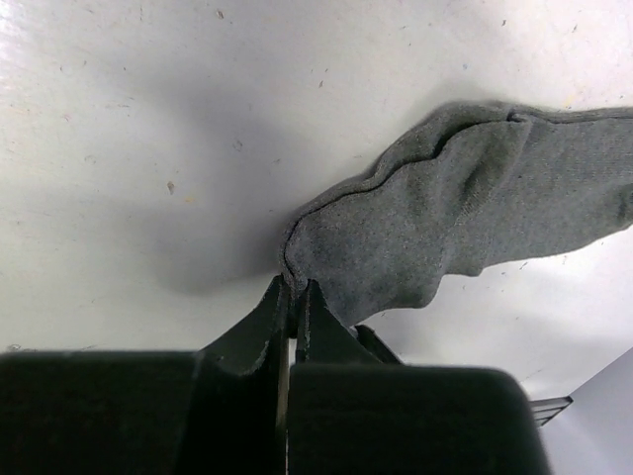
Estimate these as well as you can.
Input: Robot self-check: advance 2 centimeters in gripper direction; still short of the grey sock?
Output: yes
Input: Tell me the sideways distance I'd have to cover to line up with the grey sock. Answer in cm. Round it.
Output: right 8 centimeters
